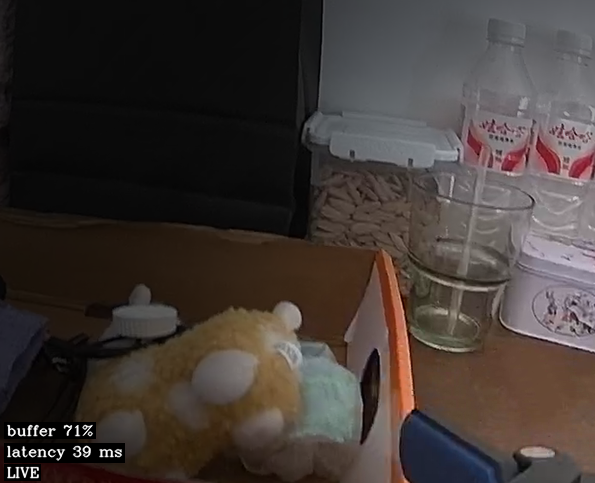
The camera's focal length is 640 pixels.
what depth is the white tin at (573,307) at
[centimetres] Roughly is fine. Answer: 45 centimeters.
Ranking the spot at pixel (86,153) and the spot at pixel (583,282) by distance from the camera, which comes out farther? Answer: The spot at pixel (86,153).
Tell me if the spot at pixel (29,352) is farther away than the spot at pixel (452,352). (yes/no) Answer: No.
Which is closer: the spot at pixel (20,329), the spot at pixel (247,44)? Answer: The spot at pixel (20,329).
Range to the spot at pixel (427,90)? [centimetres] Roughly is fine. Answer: 56 centimeters.
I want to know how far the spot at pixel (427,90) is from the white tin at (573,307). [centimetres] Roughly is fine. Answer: 23 centimeters.
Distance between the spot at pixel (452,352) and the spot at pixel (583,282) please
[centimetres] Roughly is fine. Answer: 12 centimeters.
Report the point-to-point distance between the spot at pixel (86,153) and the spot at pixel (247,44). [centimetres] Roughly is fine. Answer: 17 centimeters.
